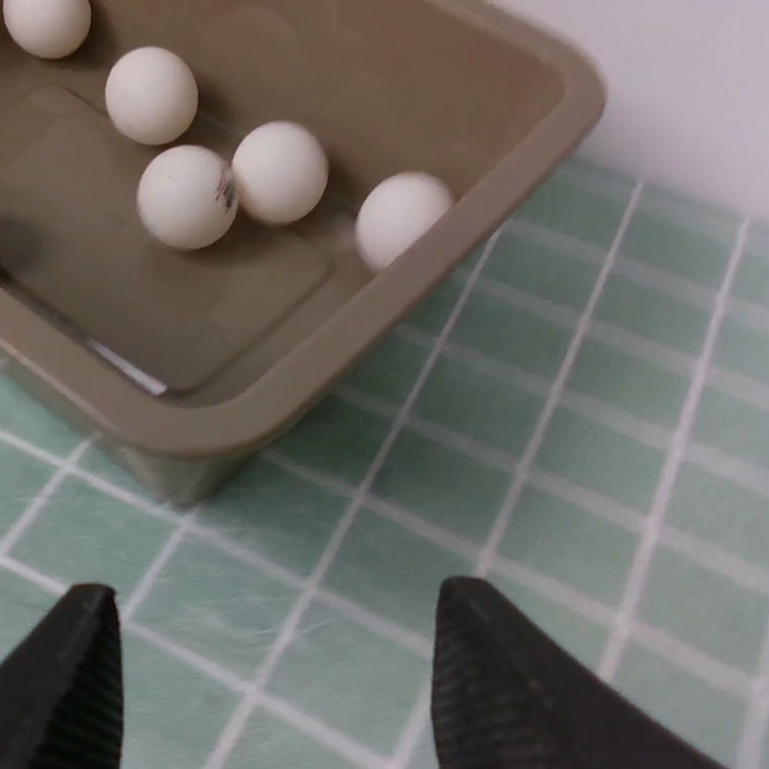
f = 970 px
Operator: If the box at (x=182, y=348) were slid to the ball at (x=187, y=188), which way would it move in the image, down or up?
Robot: Up
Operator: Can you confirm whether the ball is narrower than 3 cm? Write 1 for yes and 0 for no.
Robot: 0
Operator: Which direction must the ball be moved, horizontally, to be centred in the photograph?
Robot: Right
